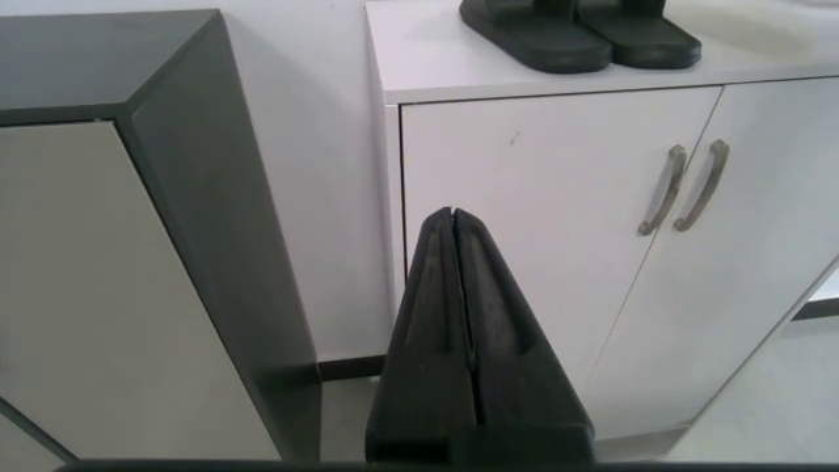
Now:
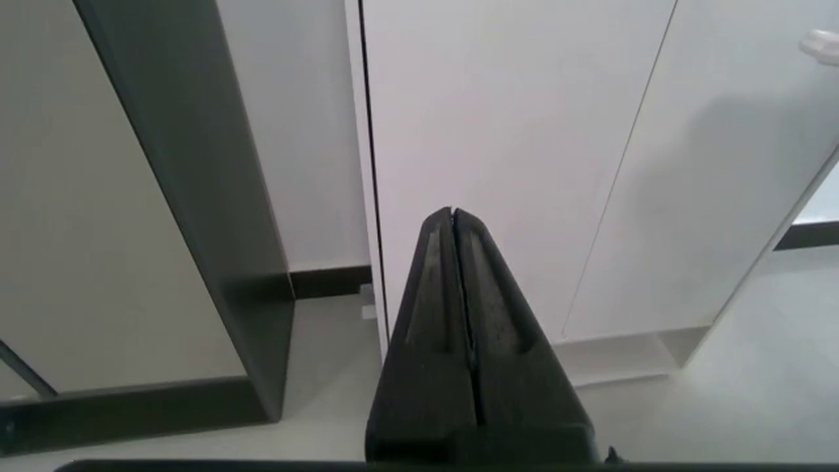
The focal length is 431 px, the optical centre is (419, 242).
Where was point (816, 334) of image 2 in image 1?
out of view
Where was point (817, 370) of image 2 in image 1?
out of view
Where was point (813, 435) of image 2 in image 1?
out of view
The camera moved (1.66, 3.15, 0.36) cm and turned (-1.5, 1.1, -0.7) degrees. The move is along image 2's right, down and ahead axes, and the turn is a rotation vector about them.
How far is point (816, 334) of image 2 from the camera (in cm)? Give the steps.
Match in image 1: out of view, so can't triangulate
Estimated depth ≈ 69.8 cm
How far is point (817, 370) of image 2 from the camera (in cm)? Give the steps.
Match in image 1: out of view, so can't triangulate
Estimated depth ≈ 65.3 cm
